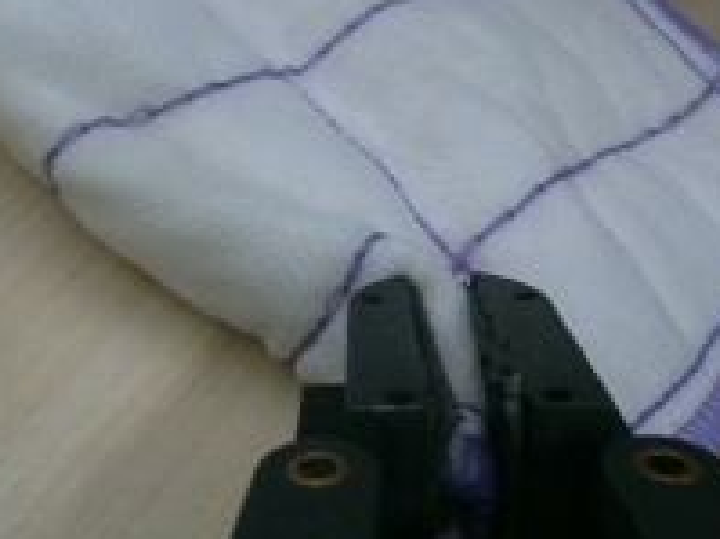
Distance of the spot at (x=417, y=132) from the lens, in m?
0.129 m, roughly.
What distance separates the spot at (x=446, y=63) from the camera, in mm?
The spot at (x=446, y=63) sits about 144 mm away.
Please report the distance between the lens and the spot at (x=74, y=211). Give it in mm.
Roughly 103 mm from the viewpoint.
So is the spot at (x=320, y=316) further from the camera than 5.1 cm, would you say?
Yes
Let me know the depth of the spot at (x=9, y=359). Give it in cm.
Its depth is about 10.7 cm.
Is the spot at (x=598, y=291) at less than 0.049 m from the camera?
No
